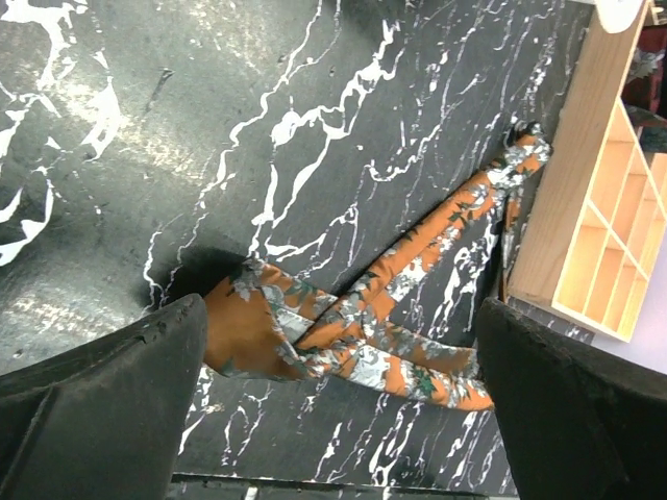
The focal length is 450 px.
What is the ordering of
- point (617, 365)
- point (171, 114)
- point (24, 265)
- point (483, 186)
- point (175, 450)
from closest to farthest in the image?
1. point (617, 365)
2. point (175, 450)
3. point (24, 265)
4. point (171, 114)
5. point (483, 186)

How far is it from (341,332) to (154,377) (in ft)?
0.514

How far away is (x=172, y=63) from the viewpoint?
0.622ft

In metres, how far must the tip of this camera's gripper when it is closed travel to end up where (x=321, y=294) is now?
0.108

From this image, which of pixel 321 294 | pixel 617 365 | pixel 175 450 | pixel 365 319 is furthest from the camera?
pixel 365 319

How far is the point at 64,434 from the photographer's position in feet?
0.248

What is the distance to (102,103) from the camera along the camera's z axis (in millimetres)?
175

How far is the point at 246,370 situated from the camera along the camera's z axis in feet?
0.689

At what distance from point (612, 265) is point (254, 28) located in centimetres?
57.5

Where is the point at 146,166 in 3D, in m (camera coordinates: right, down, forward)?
(-0.078, -0.035, 0.191)

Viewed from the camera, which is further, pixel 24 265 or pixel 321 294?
pixel 321 294

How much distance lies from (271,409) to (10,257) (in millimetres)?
163

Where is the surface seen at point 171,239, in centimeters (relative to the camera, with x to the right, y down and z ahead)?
(-7.3, -0.5, 20.6)

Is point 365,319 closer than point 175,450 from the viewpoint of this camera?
No

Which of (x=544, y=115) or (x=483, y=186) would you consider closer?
(x=483, y=186)

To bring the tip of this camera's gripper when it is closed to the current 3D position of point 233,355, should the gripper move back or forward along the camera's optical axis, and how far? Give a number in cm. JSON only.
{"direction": "forward", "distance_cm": 5.8}

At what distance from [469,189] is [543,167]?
0.527ft

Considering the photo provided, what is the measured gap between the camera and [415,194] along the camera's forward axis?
32.4cm

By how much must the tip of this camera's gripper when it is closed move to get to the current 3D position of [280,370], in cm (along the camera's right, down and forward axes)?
(-2.6, 3.6, 5.8)

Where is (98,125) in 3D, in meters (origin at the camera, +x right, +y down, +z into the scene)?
(-0.090, -0.048, 0.176)

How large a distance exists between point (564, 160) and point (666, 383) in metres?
0.439

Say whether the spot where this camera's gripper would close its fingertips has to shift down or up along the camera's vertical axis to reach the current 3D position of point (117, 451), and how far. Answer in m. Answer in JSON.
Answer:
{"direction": "down", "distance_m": 0.022}

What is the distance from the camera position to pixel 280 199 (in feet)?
0.799

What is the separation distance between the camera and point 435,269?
36.4cm

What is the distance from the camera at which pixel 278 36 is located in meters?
0.221

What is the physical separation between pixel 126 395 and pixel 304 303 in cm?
14.5

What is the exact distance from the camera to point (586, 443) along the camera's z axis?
0.262 ft
